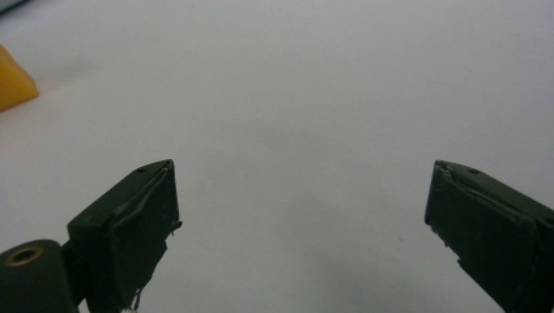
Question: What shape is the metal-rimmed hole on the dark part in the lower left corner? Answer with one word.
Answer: Round

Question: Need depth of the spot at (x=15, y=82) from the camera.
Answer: 21.7 cm.

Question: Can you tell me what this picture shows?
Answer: Two dark gripper fingers are held apart over a plain pale surface, with part of a yellow-orange object at the upper left edge.

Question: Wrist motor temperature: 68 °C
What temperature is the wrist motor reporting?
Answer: 68 °C

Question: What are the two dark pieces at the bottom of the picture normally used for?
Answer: They are normally used for gripping and holding objects.

